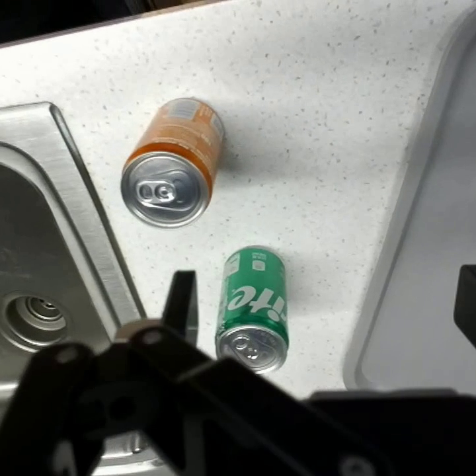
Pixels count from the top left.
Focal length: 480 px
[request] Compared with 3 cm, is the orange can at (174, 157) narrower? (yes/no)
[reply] No.
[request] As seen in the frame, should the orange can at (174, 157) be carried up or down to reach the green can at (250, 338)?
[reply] down
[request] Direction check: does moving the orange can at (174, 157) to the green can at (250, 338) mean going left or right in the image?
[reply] right
